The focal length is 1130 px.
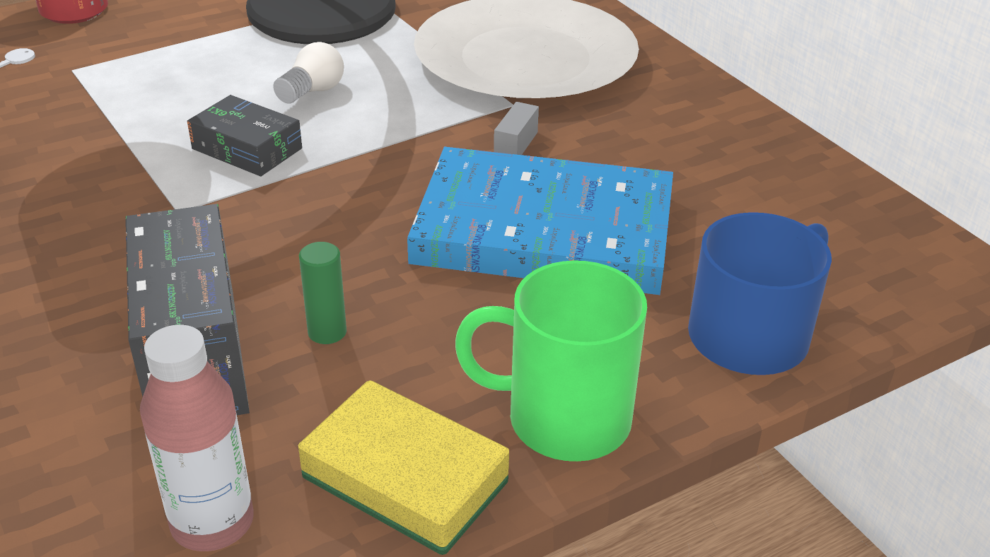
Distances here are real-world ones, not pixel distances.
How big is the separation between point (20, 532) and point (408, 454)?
23.0 centimetres

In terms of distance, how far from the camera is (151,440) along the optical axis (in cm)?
60.2

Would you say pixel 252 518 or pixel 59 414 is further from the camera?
pixel 59 414

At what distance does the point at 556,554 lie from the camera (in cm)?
140.1

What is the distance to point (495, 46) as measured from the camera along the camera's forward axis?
1139mm

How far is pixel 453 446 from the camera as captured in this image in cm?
67.8

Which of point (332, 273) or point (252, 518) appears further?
point (332, 273)

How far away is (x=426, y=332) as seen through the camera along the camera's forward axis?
0.803m

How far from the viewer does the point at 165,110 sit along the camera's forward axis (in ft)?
3.401

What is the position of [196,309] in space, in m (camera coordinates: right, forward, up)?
(-0.185, 0.697, -0.019)

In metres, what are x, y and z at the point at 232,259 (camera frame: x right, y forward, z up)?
(-0.202, 0.866, 0.014)

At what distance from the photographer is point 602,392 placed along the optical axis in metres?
0.675

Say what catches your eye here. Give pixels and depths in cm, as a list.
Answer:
- block (516, 129): 97.1 cm
- box (183, 288): 71.3 cm

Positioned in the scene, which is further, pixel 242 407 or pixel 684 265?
pixel 684 265

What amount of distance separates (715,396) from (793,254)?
0.404ft

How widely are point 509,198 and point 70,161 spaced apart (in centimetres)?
38.7

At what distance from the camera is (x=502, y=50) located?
3.715 ft

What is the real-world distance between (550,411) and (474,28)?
0.587 meters
